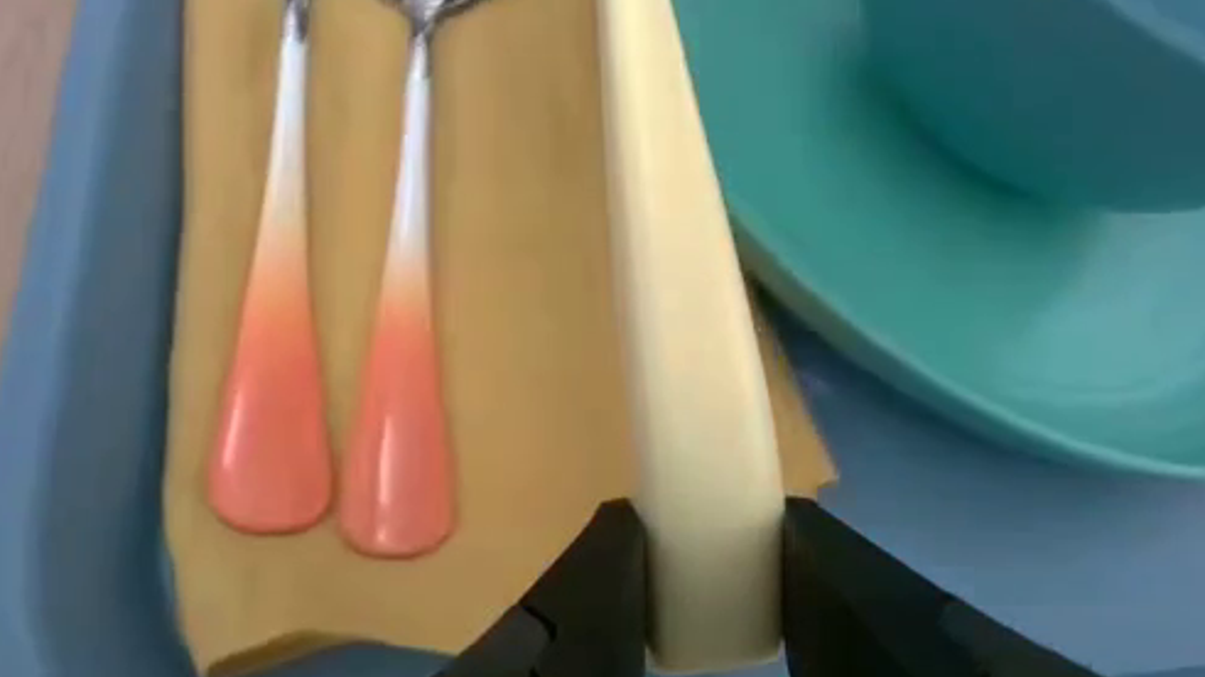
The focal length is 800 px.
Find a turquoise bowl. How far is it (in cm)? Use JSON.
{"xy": [1164, 62], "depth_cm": 14.8}
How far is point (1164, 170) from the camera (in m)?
0.175
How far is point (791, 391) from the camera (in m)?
0.180
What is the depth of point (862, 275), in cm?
20.0
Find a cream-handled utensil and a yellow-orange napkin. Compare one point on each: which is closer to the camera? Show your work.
Cream-handled utensil: at (681, 381), depth ≈ 10.6 cm
Yellow-orange napkin: at (499, 307), depth ≈ 16.9 cm
Compare the depths: 10.6 < 16.9
Answer: cream-handled utensil
